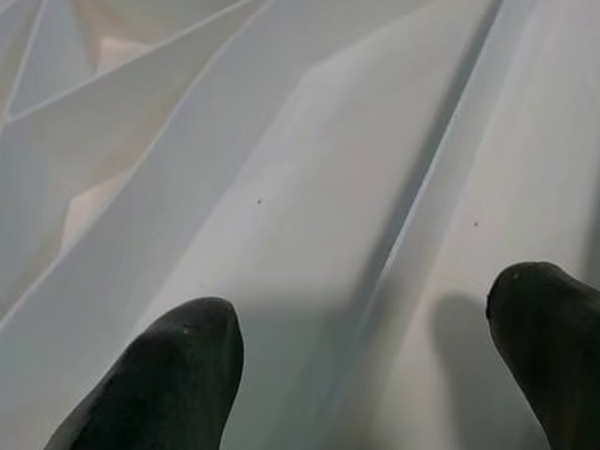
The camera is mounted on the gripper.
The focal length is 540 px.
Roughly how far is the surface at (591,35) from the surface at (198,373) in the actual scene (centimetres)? 16.4 cm
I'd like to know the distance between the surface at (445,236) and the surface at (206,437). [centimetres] 8.7 cm
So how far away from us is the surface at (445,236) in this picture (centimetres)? 14.0 cm
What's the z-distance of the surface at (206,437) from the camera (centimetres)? 7.5 cm
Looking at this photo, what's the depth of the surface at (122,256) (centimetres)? 15.2 cm
